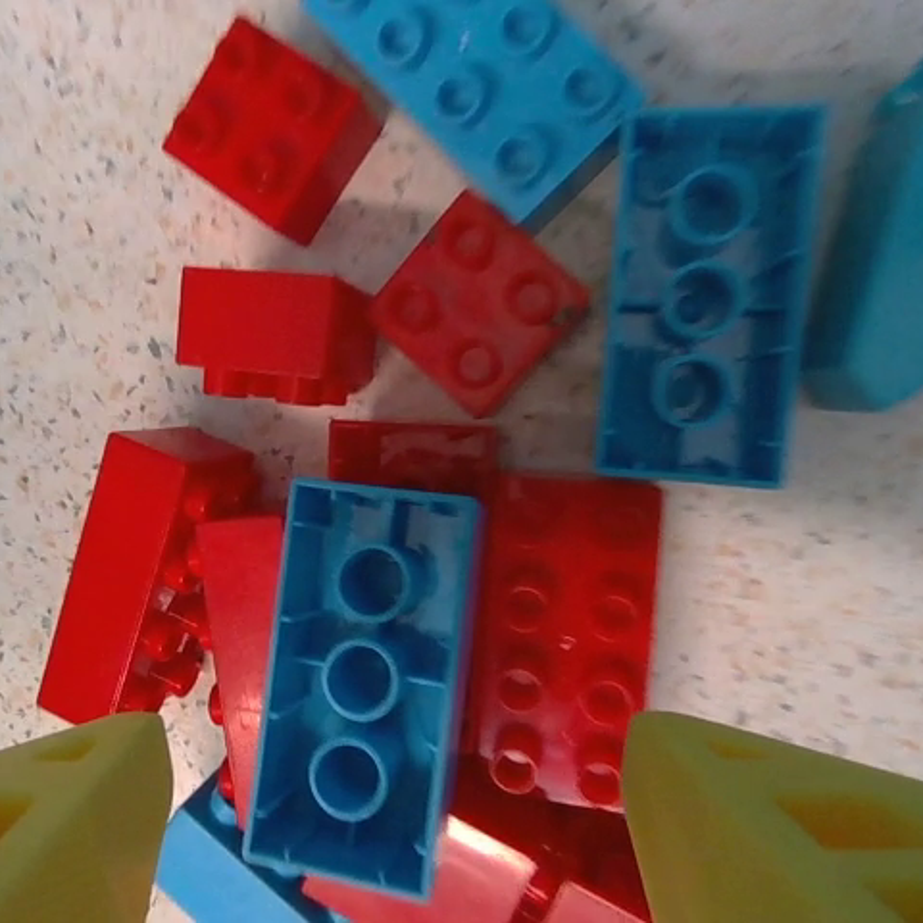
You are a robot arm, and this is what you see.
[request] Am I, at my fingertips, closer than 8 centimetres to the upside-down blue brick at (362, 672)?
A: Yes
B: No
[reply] A
